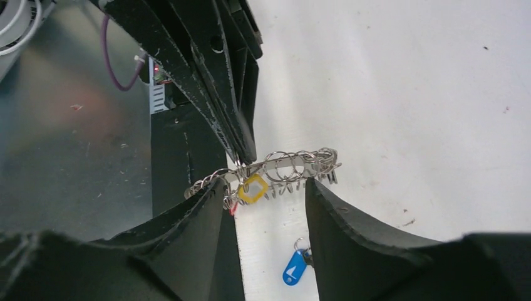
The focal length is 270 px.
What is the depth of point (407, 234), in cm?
7.8
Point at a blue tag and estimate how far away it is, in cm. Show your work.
Location: (295, 268)
Endpoints: (287, 284), (302, 255)
Apparent span = √((302 − 287)² + (284 − 255)²) = 33 px
Real span ≈ 4.2 cm
Distance = focal length × real span ÷ apparent span = 270 × 4.2 ÷ 33 = 34.4 cm
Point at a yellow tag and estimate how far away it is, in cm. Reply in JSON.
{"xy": [253, 183], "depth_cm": 21.4}
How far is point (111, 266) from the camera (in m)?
0.046
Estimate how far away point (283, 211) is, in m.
0.381
